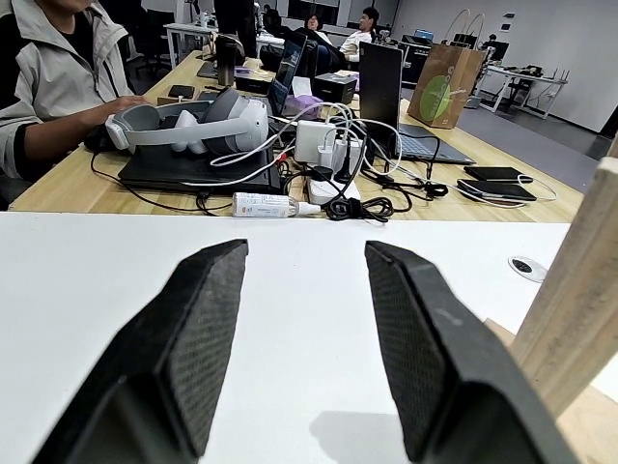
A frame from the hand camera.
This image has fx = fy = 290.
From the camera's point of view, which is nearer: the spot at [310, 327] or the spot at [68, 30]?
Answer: spot at [310, 327]
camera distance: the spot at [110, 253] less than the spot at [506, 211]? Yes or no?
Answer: yes
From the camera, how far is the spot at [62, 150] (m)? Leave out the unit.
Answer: 0.68
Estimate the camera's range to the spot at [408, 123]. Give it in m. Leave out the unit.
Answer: 1.19
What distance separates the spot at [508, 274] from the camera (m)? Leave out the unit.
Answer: 0.43
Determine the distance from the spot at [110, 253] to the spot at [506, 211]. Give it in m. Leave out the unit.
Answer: 0.72
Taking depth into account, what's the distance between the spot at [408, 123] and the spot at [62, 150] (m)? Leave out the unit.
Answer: 1.14
